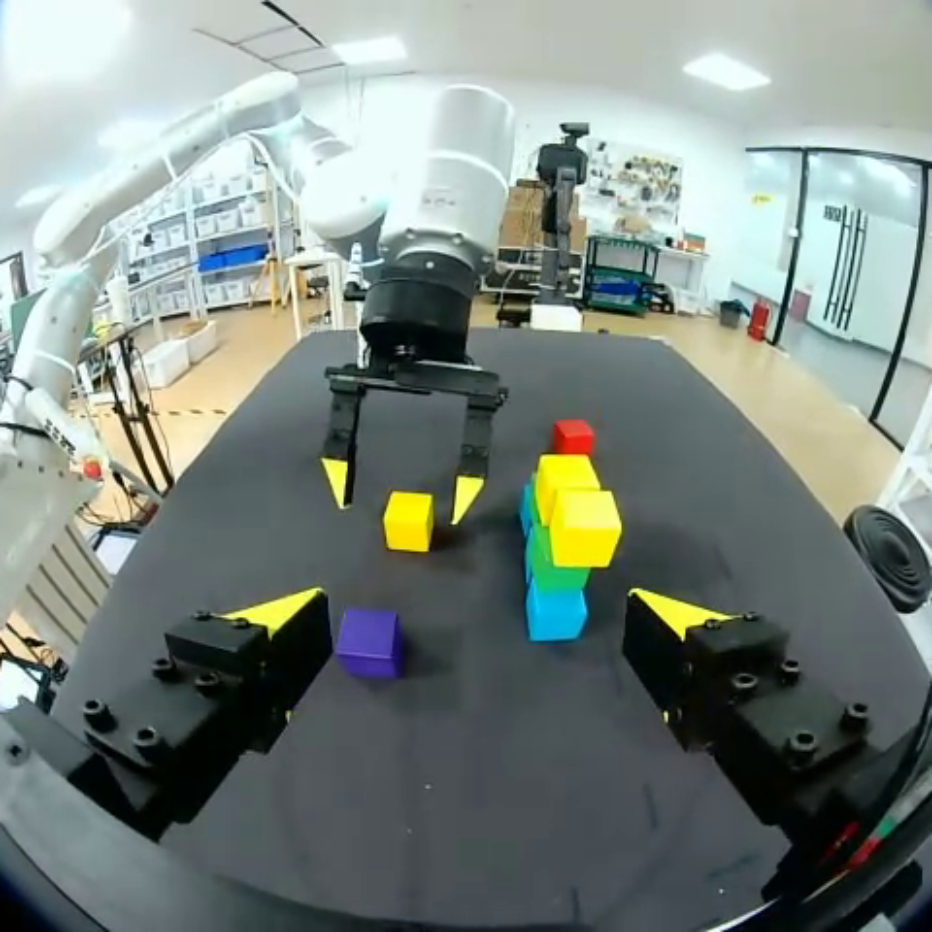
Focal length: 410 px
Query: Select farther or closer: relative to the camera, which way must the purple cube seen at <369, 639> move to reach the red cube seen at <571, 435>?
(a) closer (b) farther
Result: b
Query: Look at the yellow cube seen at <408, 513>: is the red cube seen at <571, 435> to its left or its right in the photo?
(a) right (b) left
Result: a
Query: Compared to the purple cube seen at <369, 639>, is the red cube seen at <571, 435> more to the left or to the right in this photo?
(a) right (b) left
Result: a
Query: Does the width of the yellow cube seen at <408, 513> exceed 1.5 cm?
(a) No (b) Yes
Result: b
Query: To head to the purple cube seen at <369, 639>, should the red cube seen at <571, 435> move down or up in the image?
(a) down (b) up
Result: a
